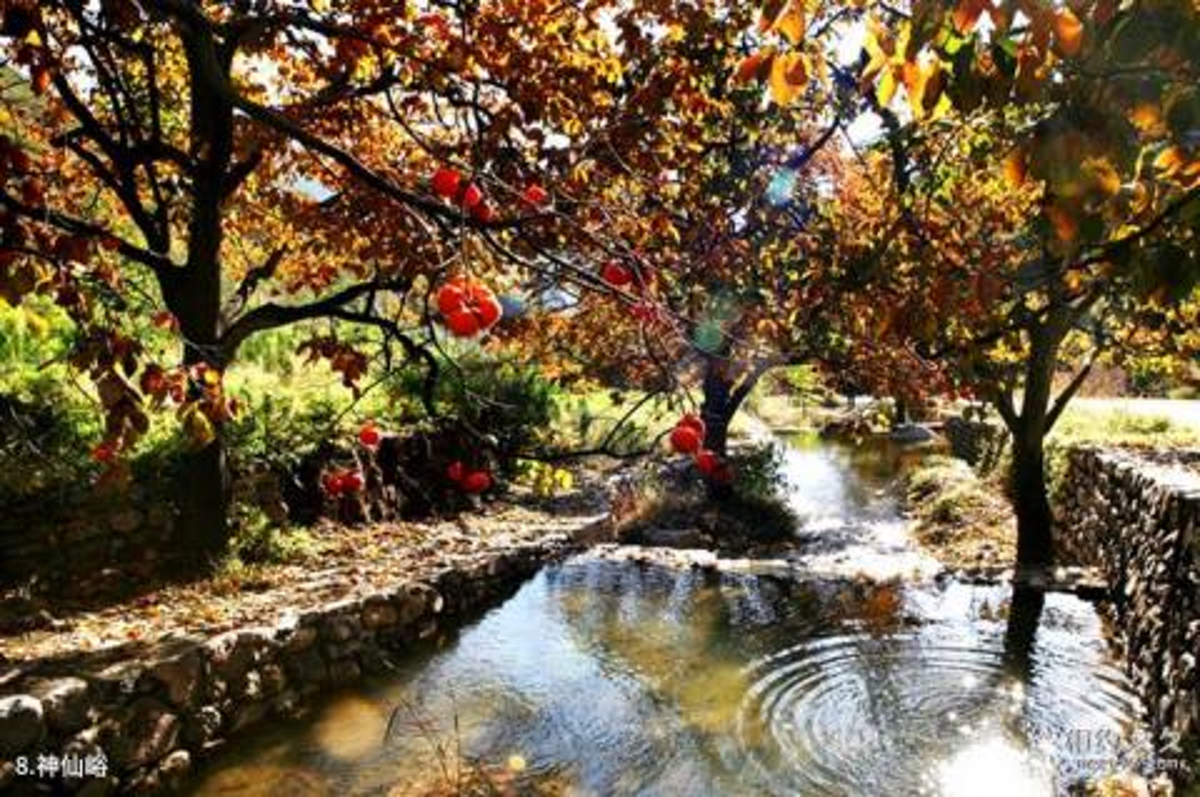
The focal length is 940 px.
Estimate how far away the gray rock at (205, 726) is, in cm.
569.1
